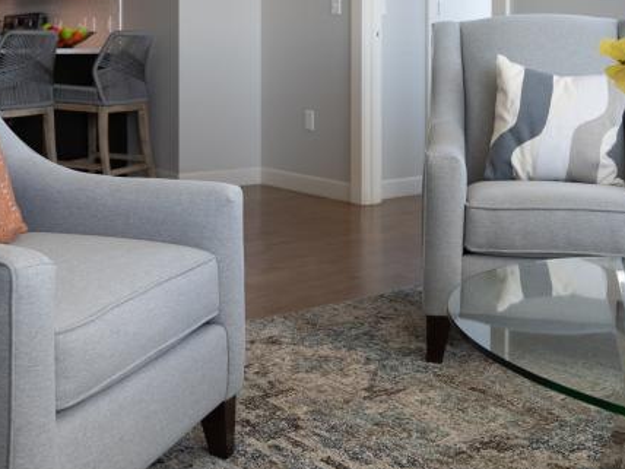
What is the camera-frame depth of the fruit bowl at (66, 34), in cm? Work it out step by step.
Edge pixels: (45, 29), (94, 33)
True size across the line of sight ≈ 33.5 cm
Size in pixels = sqrt((94 - 45)^2 + (33 - 29)^2) = 49 px
Focal length ≈ 900 px
Distance = focal length * true size / size in pixels = 900 * 33.5 / 49 = 615.3 cm
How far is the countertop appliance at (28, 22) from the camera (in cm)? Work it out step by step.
Edge pixels: (3, 21), (48, 20)
True size across the line of sight ≈ 38.5 cm
Size in pixels = sqrt((48 - 3)^2 + (21 - 20)^2) = 45 px
Distance = focal length * true size / size in pixels = 900 * 38.5 / 45 = 770.0 cm
